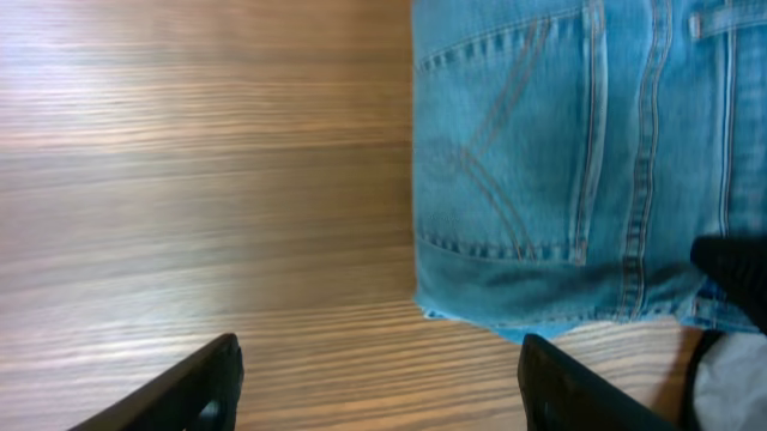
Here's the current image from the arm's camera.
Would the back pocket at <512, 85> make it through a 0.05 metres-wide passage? No
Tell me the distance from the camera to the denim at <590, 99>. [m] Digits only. 0.24
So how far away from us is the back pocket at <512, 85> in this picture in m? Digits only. 0.24
